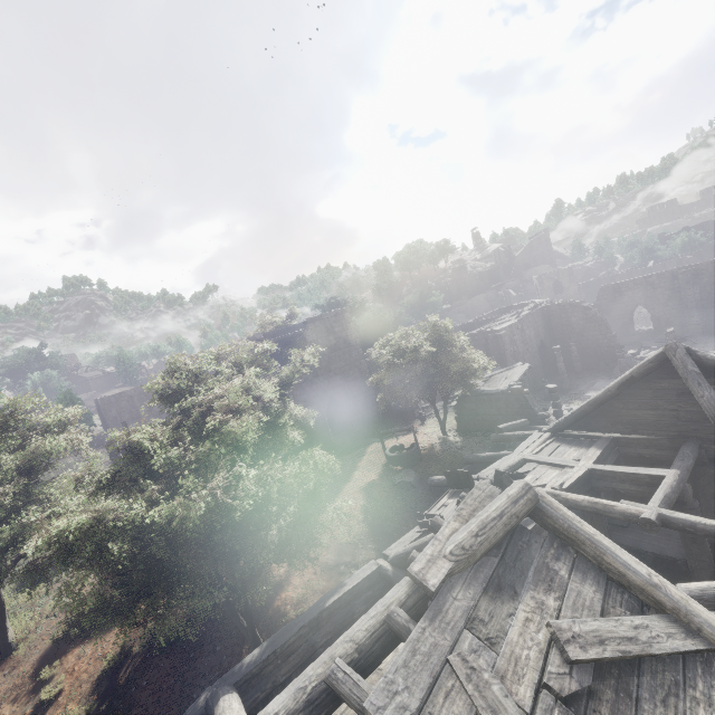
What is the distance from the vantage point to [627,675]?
12.3ft

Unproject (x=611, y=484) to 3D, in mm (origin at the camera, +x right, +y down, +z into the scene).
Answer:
(7820, 3902, 11000)

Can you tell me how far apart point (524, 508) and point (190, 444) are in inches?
372

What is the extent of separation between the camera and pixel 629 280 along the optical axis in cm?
3834

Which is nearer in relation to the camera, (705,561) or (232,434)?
(232,434)

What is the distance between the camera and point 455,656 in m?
3.62

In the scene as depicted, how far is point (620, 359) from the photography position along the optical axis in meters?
30.3

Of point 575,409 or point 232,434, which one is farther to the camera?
point 575,409

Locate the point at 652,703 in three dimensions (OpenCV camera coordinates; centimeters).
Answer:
(294, 344, 356)

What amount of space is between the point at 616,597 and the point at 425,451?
1688 cm

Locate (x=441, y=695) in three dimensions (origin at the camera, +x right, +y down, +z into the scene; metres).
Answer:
(0.79, 3.16, 3.35)

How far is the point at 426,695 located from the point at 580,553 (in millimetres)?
3024

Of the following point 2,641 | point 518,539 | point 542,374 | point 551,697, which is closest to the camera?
point 551,697

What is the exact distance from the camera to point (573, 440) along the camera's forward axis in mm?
13883

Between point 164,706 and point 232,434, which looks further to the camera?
point 164,706

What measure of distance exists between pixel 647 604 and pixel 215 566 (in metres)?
8.49

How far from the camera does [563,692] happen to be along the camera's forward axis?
3420mm

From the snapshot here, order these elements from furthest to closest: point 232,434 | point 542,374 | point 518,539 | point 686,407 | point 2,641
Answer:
point 542,374 > point 2,641 > point 686,407 > point 232,434 > point 518,539

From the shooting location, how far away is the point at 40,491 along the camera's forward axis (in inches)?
536

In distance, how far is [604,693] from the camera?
11.7 ft

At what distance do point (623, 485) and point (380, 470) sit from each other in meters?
11.8

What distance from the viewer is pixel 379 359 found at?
24094 millimetres

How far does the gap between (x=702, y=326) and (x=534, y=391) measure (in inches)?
723
